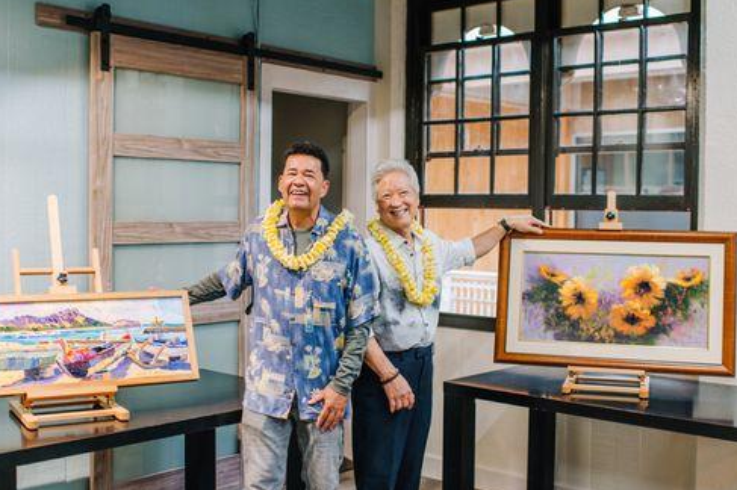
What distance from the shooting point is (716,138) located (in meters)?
3.91

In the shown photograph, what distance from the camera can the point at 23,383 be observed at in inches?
115

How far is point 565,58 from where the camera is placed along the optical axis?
4620mm

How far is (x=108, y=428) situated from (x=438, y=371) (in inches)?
94.4

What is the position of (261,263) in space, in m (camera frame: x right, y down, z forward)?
(-0.36, 0.06, 3.07)

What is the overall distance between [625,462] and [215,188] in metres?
2.31

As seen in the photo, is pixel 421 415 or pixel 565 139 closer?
pixel 421 415

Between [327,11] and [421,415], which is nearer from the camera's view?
[421,415]

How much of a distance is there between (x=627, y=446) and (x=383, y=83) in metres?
2.31

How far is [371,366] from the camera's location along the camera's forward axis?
3403 millimetres

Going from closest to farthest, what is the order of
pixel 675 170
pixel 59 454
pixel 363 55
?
pixel 59 454, pixel 675 170, pixel 363 55

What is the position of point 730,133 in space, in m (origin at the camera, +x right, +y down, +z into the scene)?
(1.49, -0.46, 3.86)

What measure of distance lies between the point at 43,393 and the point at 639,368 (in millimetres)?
2107

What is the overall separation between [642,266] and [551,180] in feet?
3.82

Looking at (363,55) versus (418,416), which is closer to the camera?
(418,416)

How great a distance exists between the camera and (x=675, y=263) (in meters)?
3.52

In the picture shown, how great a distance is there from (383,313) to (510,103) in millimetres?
1725

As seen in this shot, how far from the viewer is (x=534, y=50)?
15.3ft

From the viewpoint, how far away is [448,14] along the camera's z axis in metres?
5.06

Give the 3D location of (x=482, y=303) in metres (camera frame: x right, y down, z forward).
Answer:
(0.63, 0.32, 5.19)

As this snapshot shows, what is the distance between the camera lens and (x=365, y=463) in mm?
3517

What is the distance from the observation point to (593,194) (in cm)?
449

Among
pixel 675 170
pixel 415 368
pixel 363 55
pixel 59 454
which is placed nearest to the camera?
pixel 59 454
